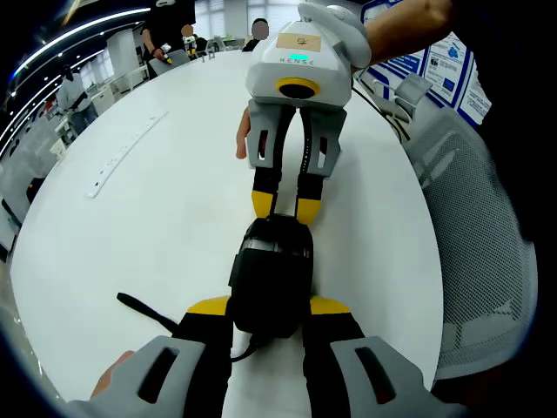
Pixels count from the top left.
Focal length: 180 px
1. How far does the camera sit from point x=130, y=115? Use cm. Just the number.
42.2
2. Give the depth of the black tape measure at x=271, y=277 relative to the camera. Use cm. Just the number.
9.2
3. Find the depth of point x=258, y=144. Use cm. Just the number.
15.9
4. i need the depth for point x=195, y=103
Use cm. Just the number.
41.0
5. Does the gap between the lens and point x=277, y=246 exceed 16 cm?
No
6. How far apart are point x=326, y=91 and the black tape measure at x=271, y=277 in real space, point to point? Use cm. Just the number.
11.7
